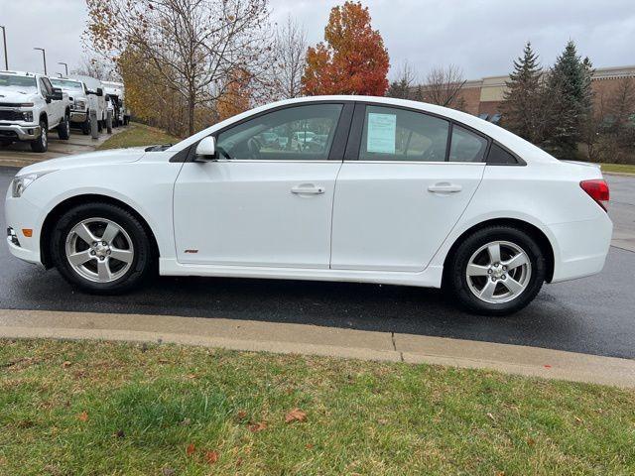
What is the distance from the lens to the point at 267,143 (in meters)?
4.13

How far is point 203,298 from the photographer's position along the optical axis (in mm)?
4383

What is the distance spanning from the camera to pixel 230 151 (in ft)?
13.4

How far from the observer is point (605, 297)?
5094mm

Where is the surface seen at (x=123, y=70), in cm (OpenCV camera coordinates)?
(-570, -491, 1521)

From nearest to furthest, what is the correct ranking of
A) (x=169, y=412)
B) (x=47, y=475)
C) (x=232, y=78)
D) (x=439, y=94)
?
(x=47, y=475) < (x=169, y=412) < (x=232, y=78) < (x=439, y=94)

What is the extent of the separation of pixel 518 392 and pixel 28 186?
3847mm

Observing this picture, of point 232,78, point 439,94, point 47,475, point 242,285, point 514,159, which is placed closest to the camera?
point 47,475

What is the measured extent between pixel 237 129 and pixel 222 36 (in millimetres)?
11084

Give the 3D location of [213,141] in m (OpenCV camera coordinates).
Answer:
(-0.78, -0.73, 3.91)

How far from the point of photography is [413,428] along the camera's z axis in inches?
95.7

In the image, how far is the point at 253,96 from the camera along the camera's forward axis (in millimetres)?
15828

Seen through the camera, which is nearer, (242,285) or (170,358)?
(170,358)

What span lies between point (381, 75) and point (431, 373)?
3019 centimetres

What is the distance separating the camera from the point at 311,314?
416cm

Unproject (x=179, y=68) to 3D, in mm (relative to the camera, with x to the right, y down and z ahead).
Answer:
(-3875, -4736, 14500)

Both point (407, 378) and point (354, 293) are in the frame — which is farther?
point (354, 293)

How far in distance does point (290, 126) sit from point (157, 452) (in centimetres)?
274

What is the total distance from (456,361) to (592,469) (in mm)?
1118

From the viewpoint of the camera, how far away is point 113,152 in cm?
453

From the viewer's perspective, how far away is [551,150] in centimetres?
4116

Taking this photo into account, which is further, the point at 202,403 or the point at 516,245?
the point at 516,245

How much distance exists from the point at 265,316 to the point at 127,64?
1308cm
